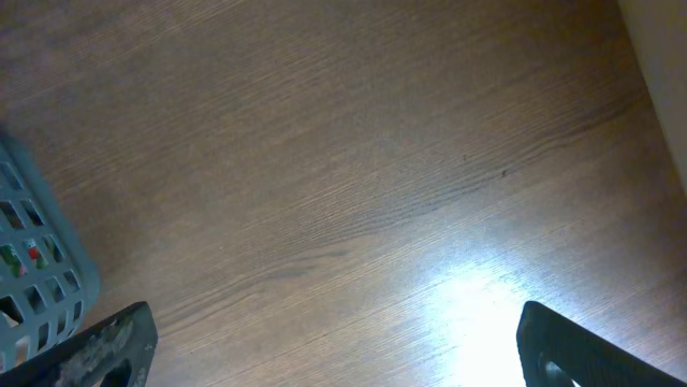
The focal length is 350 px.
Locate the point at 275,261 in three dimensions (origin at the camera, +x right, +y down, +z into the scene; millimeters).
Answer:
(-69, 73, 368)

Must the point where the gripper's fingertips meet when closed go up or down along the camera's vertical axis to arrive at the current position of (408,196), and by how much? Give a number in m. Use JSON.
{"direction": "up", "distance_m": 0.031}

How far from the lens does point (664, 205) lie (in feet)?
1.273

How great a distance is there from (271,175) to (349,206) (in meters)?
0.088

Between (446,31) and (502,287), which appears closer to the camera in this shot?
(446,31)

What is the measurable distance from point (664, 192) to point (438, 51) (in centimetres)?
30.2

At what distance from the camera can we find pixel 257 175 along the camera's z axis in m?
0.359

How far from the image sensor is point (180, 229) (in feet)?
1.178

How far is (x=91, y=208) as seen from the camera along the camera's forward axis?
1.154 feet

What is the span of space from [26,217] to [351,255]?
29.4 cm

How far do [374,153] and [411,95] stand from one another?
7.1 centimetres

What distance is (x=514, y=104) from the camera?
36.8cm

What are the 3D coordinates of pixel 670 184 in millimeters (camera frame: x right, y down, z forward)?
(369, -9, 386)

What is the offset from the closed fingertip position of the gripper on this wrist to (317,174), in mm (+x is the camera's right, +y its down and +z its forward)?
(-24, -53, 268)

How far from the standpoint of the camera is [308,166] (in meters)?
0.361

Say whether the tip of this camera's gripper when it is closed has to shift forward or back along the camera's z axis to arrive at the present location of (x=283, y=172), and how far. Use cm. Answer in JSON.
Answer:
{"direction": "forward", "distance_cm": 26.5}

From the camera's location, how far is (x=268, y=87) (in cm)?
35.2

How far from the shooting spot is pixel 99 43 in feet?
1.111

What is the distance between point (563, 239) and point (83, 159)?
51.5 centimetres

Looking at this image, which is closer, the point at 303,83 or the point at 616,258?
the point at 303,83

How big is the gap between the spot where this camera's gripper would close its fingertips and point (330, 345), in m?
0.314

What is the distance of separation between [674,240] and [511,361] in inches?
9.09

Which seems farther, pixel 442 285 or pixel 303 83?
pixel 442 285

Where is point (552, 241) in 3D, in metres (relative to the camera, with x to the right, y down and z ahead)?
(0.235, 0.054, 0.384)

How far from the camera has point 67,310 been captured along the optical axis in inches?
11.52
